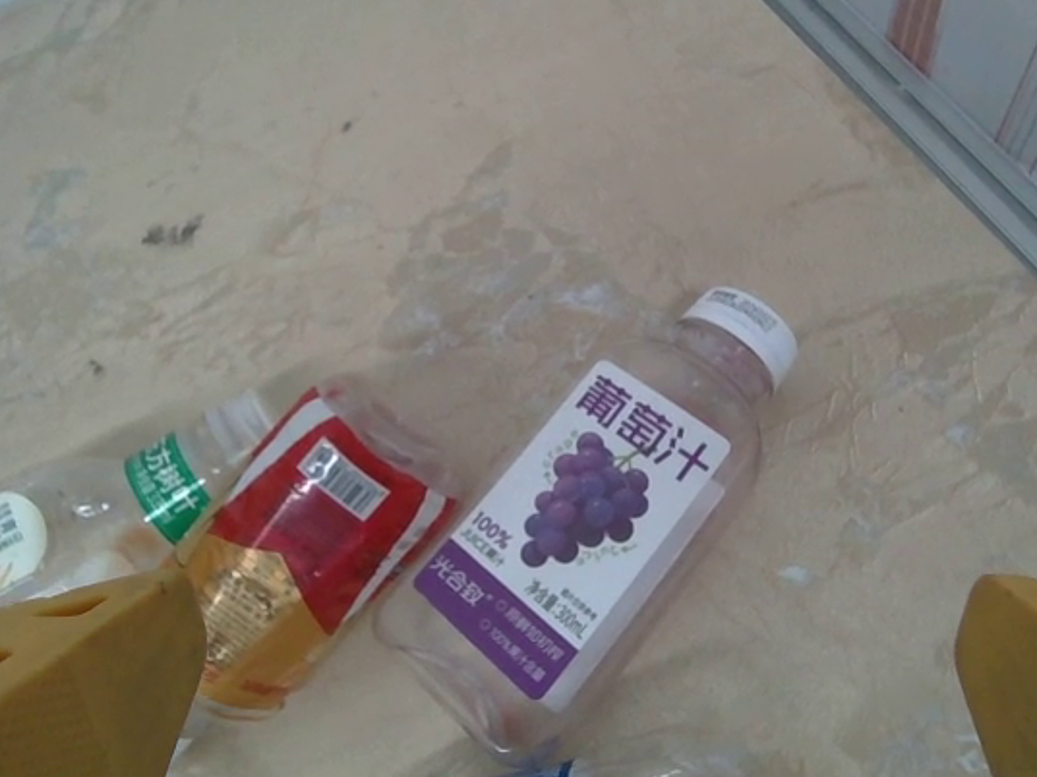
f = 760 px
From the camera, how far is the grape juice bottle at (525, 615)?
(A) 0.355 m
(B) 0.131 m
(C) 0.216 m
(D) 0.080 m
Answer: (C)
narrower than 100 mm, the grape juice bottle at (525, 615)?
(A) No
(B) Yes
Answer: (B)
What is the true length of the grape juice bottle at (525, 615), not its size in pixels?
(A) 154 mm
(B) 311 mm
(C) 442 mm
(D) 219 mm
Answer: (A)
